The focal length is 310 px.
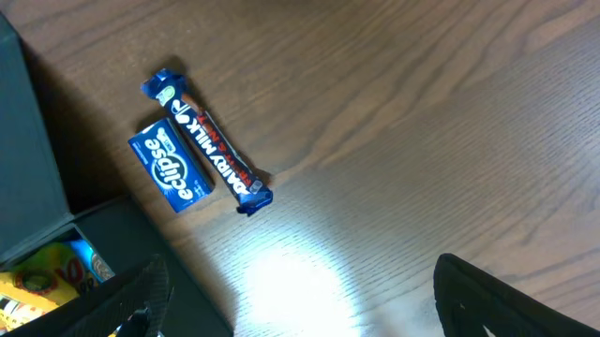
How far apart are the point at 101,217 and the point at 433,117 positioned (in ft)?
0.992

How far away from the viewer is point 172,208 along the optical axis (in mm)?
274

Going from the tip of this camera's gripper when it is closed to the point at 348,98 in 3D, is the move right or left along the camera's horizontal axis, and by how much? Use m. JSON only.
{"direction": "right", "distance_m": 0.048}

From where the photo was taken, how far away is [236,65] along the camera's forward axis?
27.5cm

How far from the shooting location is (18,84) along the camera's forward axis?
0.247 meters

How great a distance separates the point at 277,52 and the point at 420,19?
13.4 centimetres

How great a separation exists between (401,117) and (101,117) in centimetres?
27.9

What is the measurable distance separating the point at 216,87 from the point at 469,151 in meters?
0.251

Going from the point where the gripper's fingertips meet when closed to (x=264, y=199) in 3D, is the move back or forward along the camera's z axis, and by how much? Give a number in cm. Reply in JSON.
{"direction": "forward", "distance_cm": 17.9}

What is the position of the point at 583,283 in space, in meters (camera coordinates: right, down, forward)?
(0.310, 0.126, 0.327)

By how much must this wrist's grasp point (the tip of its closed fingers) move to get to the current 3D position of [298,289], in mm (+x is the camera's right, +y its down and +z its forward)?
(2, 92, 219)

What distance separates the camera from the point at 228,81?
27.7cm

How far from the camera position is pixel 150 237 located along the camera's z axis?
0.924 ft

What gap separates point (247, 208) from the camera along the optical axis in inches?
10.76

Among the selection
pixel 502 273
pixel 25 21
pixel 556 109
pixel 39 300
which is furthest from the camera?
pixel 502 273

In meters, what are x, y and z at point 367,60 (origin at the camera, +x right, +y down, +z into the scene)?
(0.064, -0.098, 0.280)

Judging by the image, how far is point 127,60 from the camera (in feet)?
0.887

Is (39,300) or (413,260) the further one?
(413,260)

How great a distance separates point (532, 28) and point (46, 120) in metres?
0.458

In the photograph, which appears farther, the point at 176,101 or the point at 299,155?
the point at 299,155

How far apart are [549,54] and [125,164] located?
0.415 m

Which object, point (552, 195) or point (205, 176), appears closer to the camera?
point (205, 176)

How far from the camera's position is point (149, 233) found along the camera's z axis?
11.13 inches

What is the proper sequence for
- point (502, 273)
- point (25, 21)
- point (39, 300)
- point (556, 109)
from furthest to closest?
point (502, 273) > point (556, 109) > point (25, 21) > point (39, 300)

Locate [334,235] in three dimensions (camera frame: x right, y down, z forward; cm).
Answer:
(3.7, 6.9, 30.5)

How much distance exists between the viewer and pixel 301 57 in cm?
27.7

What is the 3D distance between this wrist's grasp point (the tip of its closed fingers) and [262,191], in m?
0.179
